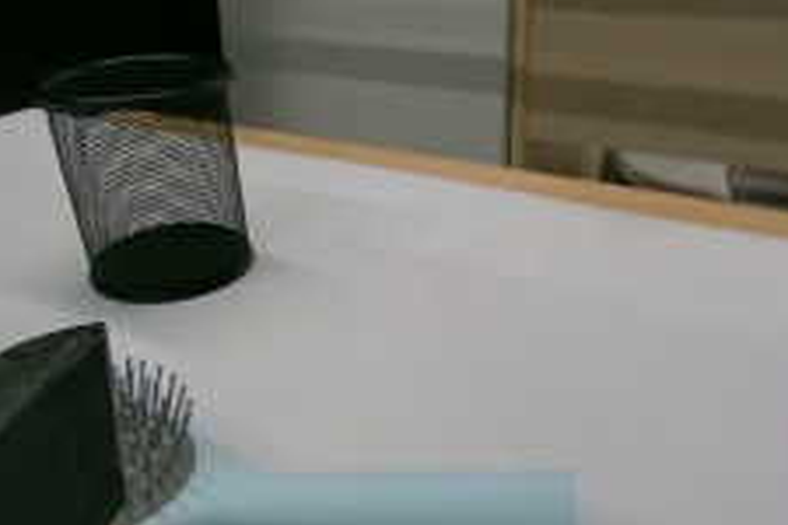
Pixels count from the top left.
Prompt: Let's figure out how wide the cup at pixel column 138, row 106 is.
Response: 7.6 centimeters.

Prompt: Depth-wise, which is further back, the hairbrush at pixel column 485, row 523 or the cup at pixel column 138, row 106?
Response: The cup.

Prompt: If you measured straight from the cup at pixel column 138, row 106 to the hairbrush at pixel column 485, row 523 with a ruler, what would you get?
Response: 22.4 centimeters.

